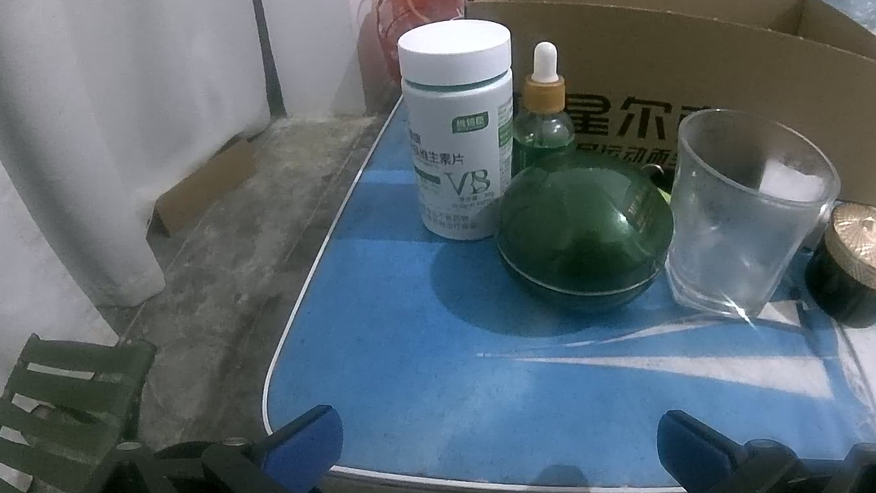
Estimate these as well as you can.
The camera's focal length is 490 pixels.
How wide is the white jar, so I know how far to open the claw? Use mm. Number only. 49
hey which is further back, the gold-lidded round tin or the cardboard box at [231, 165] cardboard box
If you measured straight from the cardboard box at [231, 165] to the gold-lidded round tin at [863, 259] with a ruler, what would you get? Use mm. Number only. 1272
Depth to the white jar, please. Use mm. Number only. 198
